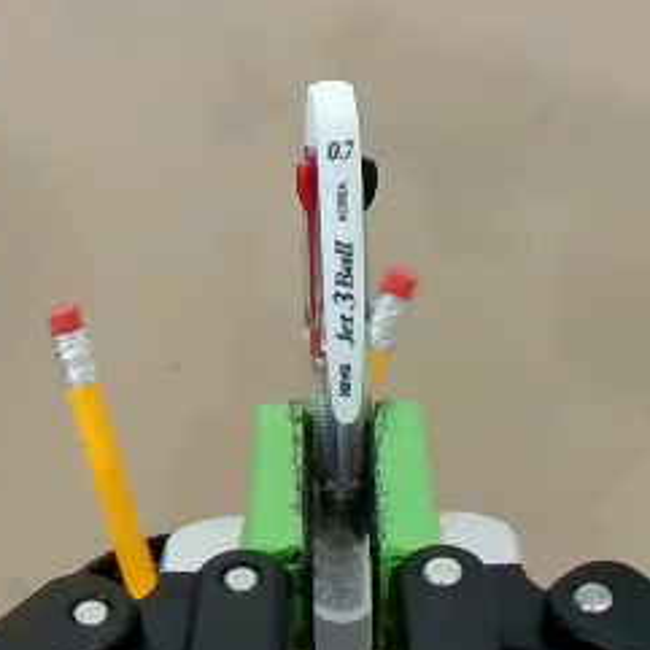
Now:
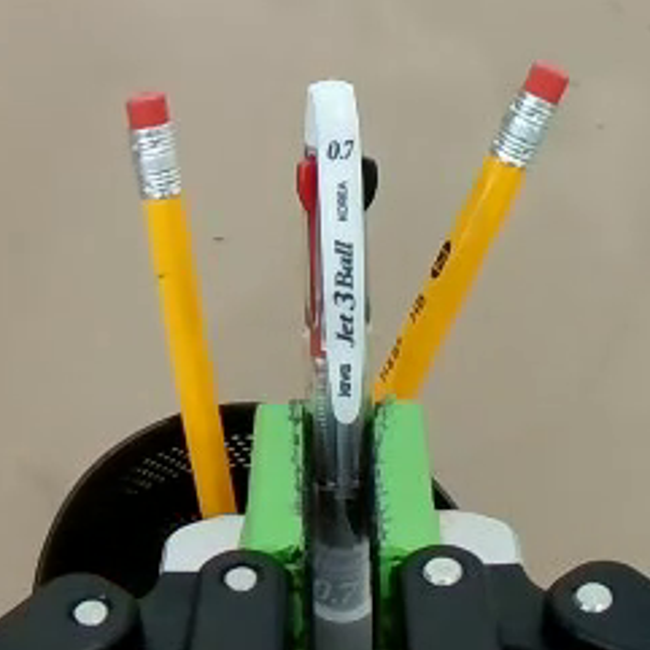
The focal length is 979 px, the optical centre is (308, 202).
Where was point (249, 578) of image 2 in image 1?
on the gripper
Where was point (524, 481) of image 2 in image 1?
hidden
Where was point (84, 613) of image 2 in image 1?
on the gripper
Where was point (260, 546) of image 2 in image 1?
on the gripper
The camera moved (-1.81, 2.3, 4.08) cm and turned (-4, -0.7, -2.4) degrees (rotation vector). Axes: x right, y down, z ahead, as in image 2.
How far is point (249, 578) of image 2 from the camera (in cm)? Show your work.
Match in image 1: it moves with the camera, so can't triangulate
Depth: about 10.5 cm
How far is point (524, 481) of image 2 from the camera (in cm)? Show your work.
Match in image 1: hidden, so can't triangulate
Depth: about 29.3 cm
